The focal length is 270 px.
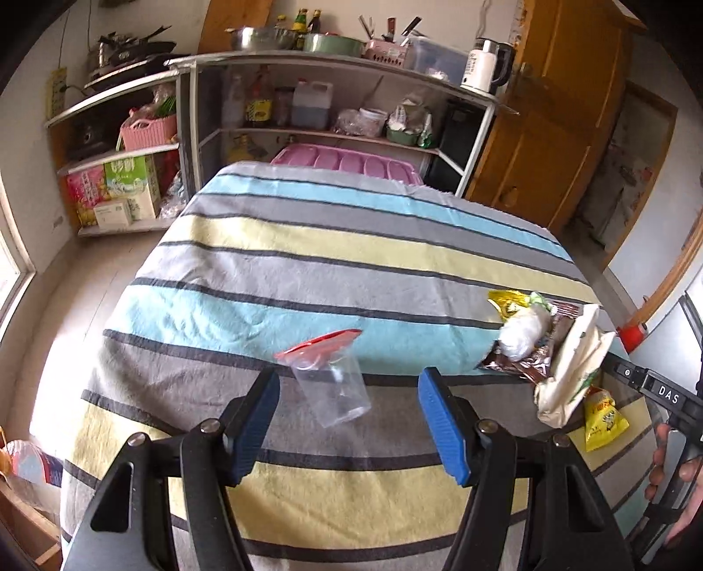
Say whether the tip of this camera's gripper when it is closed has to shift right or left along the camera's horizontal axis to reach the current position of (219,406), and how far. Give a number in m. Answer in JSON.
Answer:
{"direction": "left", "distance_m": 0.069}

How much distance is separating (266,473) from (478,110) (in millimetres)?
1422

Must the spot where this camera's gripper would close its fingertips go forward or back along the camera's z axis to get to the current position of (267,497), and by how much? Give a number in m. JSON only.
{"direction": "back", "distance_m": 0.030}

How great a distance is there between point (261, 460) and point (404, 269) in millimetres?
185

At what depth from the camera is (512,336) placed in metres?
0.160

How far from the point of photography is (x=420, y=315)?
19.8 centimetres

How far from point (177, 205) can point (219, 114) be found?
40.7cm

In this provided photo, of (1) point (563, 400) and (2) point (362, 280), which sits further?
(2) point (362, 280)

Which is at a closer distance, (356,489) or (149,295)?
(356,489)

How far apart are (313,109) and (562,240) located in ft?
7.347

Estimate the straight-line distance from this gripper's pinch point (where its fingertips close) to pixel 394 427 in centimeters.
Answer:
4.5

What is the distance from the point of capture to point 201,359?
0.141 m

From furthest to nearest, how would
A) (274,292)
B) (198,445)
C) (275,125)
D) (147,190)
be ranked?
(275,125)
(147,190)
(274,292)
(198,445)

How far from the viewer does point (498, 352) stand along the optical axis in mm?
164

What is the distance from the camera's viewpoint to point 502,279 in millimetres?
254

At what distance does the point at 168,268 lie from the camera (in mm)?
181

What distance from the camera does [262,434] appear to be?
0.087m

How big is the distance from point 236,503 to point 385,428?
0.293 feet

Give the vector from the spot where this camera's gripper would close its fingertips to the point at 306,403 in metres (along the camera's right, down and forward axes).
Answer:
(-0.022, 0.021, 0.009)

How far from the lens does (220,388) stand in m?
0.133

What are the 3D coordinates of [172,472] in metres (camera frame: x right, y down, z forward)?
(-0.055, 0.053, 0.059)

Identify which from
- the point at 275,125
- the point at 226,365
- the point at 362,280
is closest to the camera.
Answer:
the point at 226,365

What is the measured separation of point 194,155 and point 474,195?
1148 mm

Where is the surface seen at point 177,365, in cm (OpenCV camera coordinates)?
(-10.1, 3.7, 13.5)

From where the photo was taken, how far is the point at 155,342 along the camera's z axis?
140mm

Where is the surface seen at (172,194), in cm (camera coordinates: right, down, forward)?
(-70.8, -43.7, 86.3)

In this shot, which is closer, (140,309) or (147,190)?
(140,309)
